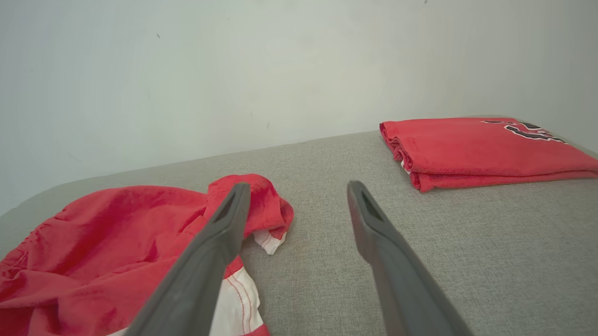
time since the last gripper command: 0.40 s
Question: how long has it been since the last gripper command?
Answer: 0.40 s

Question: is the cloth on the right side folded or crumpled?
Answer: neatly folded

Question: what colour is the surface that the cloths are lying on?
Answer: the surface is grey.

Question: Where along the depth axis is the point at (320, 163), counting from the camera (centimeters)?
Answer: 36.1 cm

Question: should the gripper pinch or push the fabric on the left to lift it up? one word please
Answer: pinch

